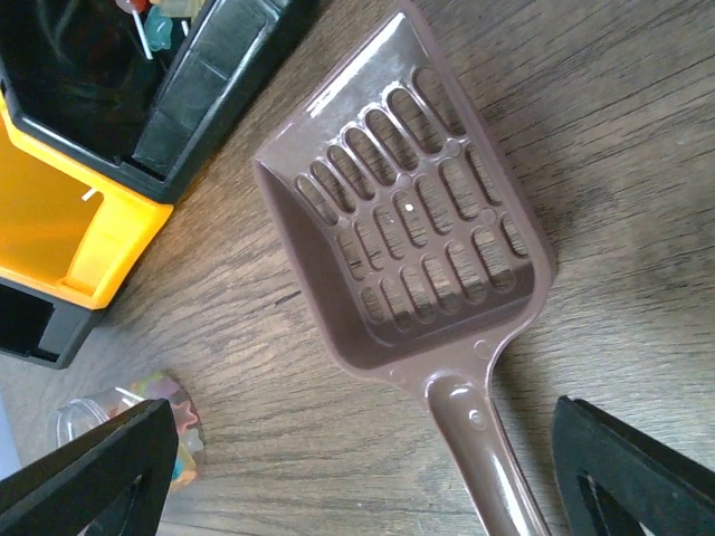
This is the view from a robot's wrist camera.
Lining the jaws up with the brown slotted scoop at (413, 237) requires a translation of 0.02 m to the right and 0.01 m up.
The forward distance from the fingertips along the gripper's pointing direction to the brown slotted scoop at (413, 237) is 0.08 m.
